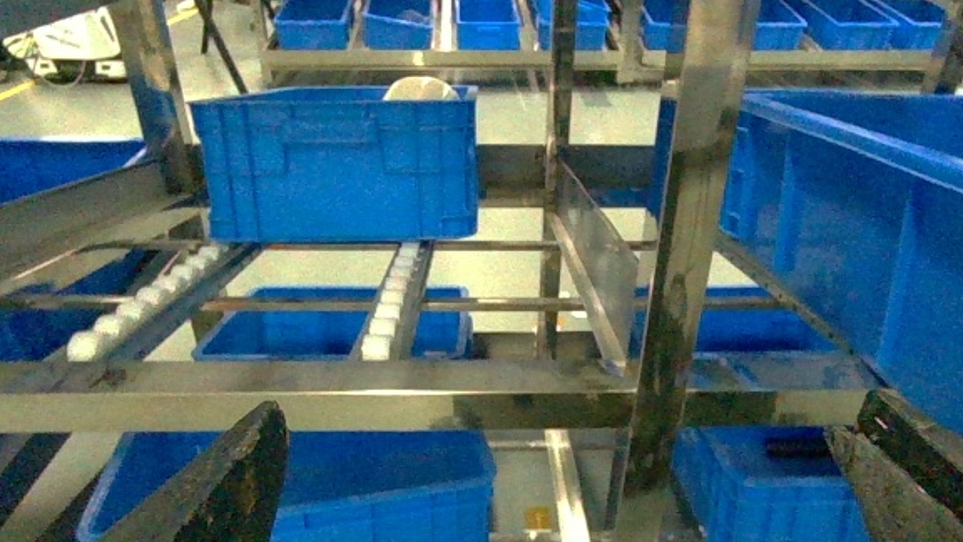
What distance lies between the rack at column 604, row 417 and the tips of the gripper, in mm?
410
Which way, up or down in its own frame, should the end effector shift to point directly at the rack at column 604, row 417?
down
